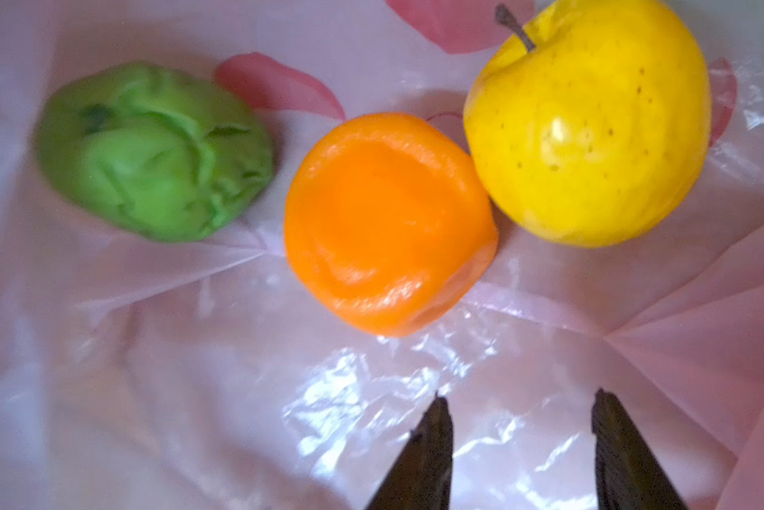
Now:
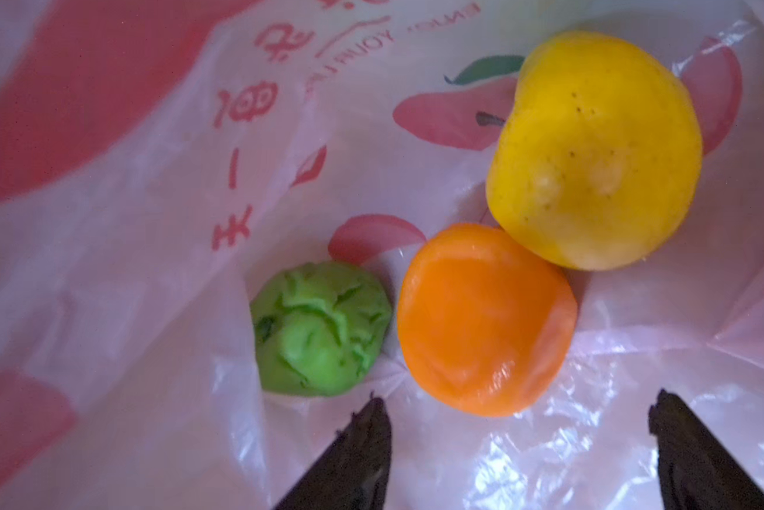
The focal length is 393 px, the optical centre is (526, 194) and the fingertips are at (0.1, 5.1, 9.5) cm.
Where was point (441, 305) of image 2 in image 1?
[355, 191]
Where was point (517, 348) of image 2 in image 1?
[430, 273]
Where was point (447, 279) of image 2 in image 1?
[375, 166]
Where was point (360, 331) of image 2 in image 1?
[226, 180]
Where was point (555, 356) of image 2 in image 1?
[454, 296]
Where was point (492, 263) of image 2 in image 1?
[436, 174]
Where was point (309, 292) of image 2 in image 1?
[179, 104]
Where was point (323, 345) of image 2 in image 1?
[173, 174]
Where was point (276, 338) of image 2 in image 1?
[106, 138]
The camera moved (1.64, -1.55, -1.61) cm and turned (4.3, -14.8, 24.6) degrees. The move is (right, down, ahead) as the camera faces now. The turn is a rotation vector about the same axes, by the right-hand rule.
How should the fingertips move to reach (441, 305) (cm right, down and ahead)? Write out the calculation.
In image 1: (355, 191)
Lens distortion: small, but non-square pixels can throw off triangulation
Depth by eye ≈ 15.1 cm
Right of the camera ≈ -3.3 cm
Down from the camera ≈ 4.0 cm
From the fingertips = (right, down, depth) − fingertips = (-3.3, 4.0, 15.1) − (0.1, 5.1, 9.5) = (-3.4, -1.1, 5.6) cm
Between the fingers? no
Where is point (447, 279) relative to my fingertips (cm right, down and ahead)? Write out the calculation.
In image 1: (375, 166)
Lens distortion: small, but non-square pixels can throw off triangulation
Depth by eye ≈ 15.2 cm
Right of the camera ≈ -3.0 cm
Down from the camera ≈ 3.1 cm
From the fingertips = (right, down, depth) − fingertips = (-3.0, 3.1, 15.2) − (0.1, 5.1, 9.5) = (-3.1, -2.0, 5.7) cm
Between the fingers? no
